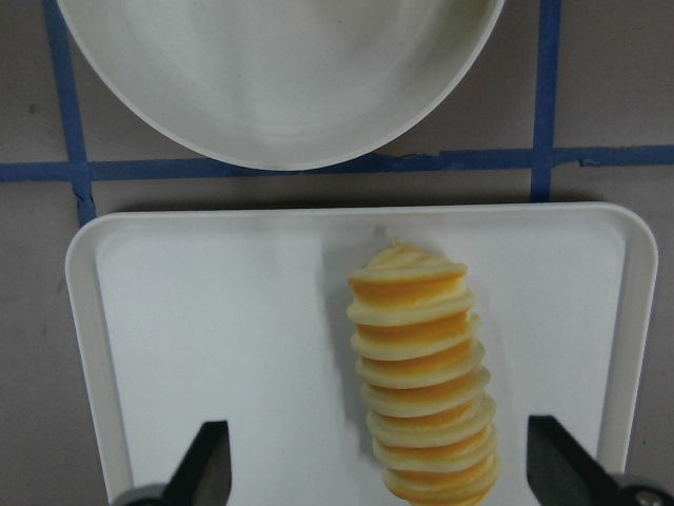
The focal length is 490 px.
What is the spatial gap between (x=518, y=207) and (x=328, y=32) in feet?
0.411

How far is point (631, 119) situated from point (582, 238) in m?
0.062

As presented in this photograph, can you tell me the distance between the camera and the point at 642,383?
0.277 m

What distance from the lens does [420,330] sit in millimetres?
229

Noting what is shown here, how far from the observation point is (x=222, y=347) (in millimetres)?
278

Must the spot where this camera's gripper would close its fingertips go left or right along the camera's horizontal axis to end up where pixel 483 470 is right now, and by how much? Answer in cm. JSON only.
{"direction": "right", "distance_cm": 5.8}

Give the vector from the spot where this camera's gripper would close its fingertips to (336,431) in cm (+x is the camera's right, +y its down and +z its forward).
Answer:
(-1.5, 4.9, 13.1)

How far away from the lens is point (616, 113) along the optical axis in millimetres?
238

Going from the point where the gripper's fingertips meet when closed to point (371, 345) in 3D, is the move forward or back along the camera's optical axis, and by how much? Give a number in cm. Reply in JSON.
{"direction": "forward", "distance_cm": 7.8}

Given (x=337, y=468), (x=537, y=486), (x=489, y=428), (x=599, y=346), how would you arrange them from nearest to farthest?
(x=537, y=486) → (x=489, y=428) → (x=599, y=346) → (x=337, y=468)

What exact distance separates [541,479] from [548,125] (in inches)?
6.69

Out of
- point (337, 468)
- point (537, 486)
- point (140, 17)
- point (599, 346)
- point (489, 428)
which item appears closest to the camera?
point (537, 486)

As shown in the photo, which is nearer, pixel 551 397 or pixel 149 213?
pixel 149 213

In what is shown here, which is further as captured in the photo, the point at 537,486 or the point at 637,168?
the point at 637,168

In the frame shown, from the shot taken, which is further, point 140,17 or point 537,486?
point 140,17

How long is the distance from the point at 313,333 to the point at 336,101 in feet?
0.412

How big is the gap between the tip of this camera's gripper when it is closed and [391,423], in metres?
0.088

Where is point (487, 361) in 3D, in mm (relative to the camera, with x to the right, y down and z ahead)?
(81, 63, 275)

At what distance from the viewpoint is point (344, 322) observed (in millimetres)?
272

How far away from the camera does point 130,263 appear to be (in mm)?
266

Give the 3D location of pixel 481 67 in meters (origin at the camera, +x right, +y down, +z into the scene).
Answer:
(0.067, -0.087, 0.234)

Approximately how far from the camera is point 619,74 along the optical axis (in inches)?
9.17

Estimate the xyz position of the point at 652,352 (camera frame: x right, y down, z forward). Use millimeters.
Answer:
(173, 58, 272)

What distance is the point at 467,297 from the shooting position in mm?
234

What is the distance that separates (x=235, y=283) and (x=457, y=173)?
0.132 meters

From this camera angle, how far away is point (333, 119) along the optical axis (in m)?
0.235

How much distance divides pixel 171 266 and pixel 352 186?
108 millimetres
